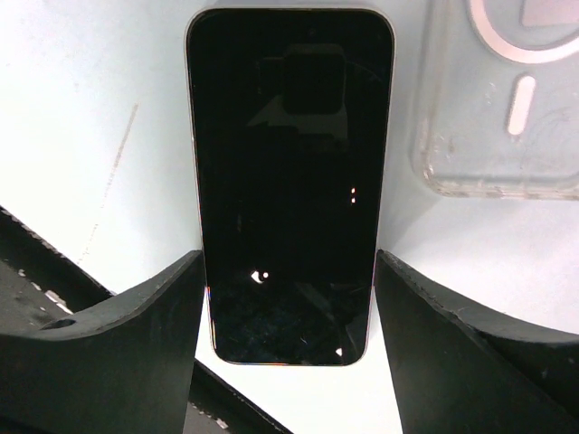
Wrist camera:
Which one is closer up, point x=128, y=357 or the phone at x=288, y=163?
Point x=128, y=357
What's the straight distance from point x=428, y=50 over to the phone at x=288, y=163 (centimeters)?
6.5 cm
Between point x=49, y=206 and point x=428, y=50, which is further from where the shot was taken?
Point x=49, y=206
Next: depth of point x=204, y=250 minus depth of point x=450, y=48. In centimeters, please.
2.2 cm
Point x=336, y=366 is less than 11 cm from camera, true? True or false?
False
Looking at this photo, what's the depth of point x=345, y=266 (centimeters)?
15.0 cm
